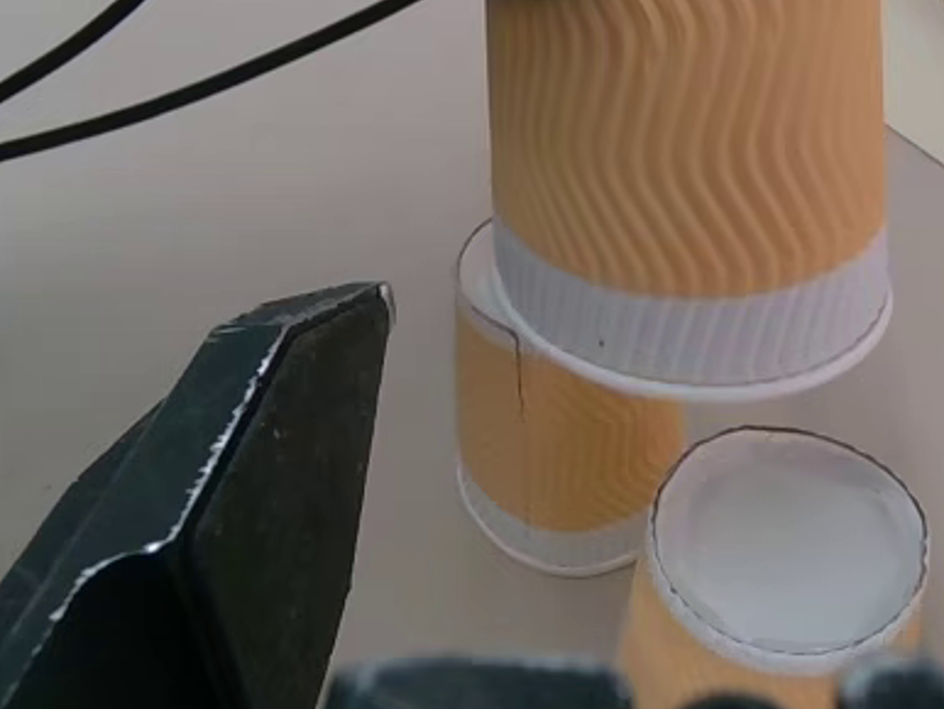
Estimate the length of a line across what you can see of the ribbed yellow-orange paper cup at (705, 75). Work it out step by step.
Physical span ≈ 6.1 cm
Opposite edges: (489, 81), (880, 71)
Apparent span = √((880 - 489)² + (81 - 71)²) = 391 px
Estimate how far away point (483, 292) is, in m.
0.230
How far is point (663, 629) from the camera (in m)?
0.179
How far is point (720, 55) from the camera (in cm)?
13.4
